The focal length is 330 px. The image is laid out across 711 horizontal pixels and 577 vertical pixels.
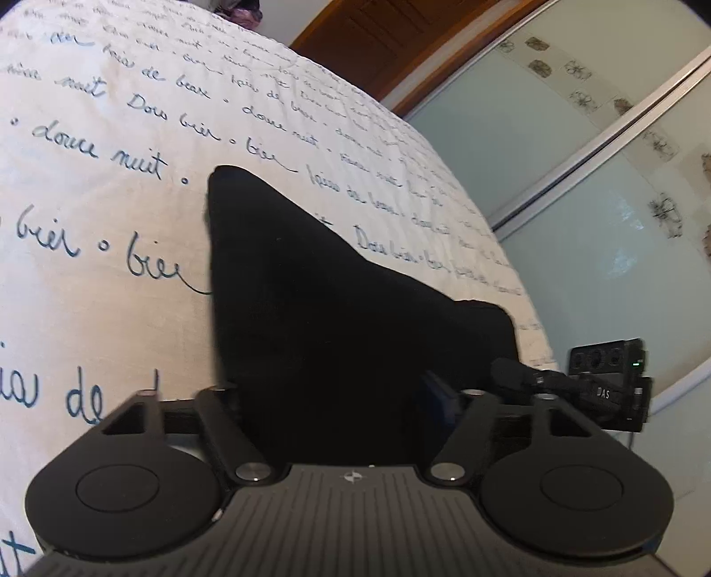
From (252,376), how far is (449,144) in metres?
1.353

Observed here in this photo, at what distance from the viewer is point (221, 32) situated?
0.355 metres

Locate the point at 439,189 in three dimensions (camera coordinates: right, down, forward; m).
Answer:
(0.156, -0.199, 0.562)

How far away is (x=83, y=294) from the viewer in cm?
10.2

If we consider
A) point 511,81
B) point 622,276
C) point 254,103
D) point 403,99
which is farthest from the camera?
point 403,99

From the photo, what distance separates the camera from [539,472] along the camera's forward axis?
0.055 metres

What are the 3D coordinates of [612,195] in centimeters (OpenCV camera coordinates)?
(77.6, -31.3, 73.7)

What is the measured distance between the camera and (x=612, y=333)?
0.714 m

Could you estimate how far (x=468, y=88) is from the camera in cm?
117.6

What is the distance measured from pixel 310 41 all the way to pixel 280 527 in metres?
2.564

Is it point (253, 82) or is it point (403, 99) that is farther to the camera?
point (403, 99)

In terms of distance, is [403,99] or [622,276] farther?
[403,99]

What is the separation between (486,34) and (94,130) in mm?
1655

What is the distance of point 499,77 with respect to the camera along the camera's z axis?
106.1cm

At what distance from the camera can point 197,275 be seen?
0.489 feet

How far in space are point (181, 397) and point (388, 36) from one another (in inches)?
105.91

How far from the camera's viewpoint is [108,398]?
92 millimetres

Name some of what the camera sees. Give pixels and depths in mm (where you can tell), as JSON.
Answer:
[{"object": "black pants", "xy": [338, 311]}, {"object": "white bedspread", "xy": [111, 222], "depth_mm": 125}]
